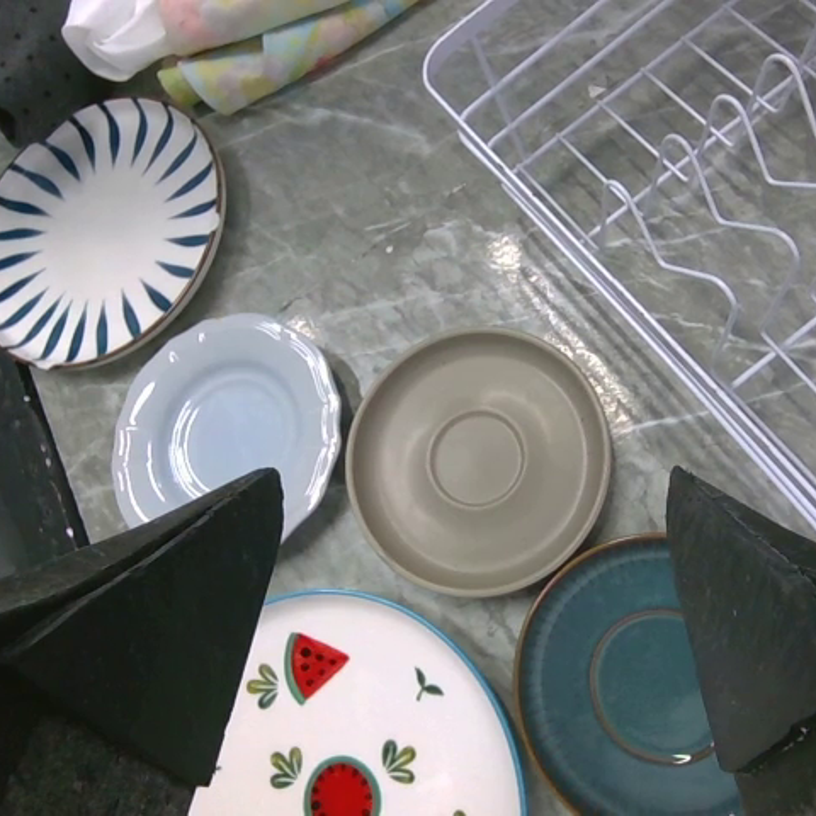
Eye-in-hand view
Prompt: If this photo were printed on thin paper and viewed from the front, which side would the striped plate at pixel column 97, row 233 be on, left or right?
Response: Left.

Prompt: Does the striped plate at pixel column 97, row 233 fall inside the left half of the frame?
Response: Yes.

